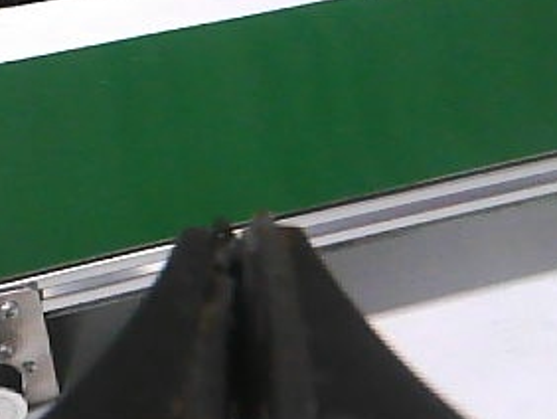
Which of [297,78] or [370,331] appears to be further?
[297,78]

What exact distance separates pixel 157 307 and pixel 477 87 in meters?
0.37

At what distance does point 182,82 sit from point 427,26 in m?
0.13

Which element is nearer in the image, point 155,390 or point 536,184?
point 155,390

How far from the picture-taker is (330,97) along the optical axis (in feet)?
1.47

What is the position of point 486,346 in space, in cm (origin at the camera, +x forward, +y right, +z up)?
(43.3, 8.9, -5.7)

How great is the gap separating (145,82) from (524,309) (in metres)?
0.20

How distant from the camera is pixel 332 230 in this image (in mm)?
404

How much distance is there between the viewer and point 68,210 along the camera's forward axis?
40.0 centimetres

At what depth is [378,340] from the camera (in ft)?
0.30

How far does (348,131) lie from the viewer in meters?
0.43

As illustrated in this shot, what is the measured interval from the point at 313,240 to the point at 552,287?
12.1cm

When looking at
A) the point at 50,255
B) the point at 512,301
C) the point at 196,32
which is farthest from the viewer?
the point at 196,32

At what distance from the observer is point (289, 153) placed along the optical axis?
0.42 metres

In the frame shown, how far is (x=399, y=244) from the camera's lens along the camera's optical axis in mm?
478

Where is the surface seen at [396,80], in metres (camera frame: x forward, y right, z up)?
(0.455, 0.055, 0.061)

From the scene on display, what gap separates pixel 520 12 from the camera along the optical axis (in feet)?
1.61

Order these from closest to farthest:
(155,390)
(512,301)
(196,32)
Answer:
(155,390)
(512,301)
(196,32)

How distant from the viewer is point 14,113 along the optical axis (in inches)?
17.70

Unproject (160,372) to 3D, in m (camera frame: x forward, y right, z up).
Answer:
(0.085, -0.010, -0.014)

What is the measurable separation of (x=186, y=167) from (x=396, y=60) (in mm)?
121

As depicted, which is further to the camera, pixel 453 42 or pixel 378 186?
pixel 453 42
